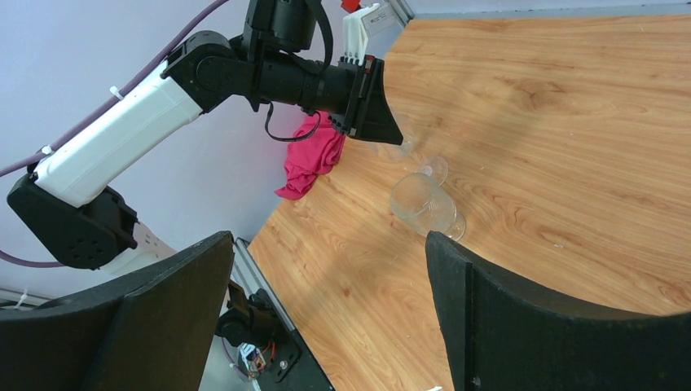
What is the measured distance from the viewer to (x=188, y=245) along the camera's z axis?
85.8 centimetres

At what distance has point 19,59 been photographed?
0.58 meters

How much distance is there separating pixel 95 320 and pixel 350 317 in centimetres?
54.3

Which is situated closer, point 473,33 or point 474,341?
point 474,341

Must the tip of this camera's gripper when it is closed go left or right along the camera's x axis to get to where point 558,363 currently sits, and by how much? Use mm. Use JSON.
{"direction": "right", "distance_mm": 42}

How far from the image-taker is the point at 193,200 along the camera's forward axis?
2.695ft

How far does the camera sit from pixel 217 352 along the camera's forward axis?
0.75m

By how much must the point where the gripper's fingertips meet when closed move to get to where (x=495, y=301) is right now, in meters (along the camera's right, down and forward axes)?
(0.042, 0.006, -0.067)

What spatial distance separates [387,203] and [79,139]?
18.07 inches

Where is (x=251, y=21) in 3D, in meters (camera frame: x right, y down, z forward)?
(-0.092, -0.174, 0.352)

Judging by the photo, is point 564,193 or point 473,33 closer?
point 564,193

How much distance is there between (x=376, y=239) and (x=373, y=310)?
0.12m

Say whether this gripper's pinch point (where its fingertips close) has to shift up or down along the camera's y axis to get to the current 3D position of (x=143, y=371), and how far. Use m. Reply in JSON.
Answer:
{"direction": "down", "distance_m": 0.023}

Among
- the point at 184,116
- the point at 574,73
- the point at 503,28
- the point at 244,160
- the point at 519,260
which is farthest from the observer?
the point at 244,160

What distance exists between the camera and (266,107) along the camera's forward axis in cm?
82.7

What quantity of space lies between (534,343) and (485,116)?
58.2cm

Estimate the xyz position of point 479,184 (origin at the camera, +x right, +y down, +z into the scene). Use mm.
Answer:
(210, -14, 536)

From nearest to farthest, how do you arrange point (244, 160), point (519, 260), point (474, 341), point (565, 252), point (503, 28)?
point (474, 341), point (565, 252), point (519, 260), point (503, 28), point (244, 160)

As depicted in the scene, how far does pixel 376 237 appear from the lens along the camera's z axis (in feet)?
2.03

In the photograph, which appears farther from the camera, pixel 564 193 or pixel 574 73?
pixel 574 73

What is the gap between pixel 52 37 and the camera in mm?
588

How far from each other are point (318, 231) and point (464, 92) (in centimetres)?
39.1

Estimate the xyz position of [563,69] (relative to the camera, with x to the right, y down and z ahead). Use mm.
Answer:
(339, -190, 531)

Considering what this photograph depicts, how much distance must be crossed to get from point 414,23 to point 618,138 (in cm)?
57.4

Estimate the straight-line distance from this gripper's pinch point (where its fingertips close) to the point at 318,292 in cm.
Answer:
52.7

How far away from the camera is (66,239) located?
0.39 m

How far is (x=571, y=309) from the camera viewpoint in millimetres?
67
